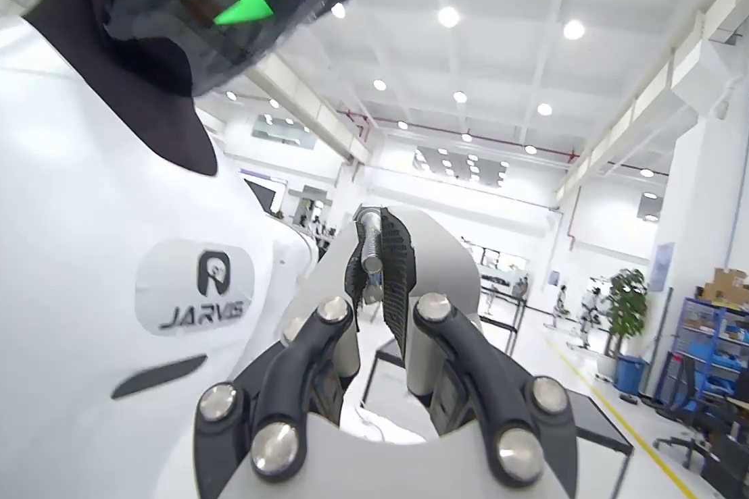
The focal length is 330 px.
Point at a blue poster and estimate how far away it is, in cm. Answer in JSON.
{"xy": [665, 250], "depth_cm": 486.0}
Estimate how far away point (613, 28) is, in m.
4.833
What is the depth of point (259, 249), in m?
0.301
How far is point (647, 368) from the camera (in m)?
4.510
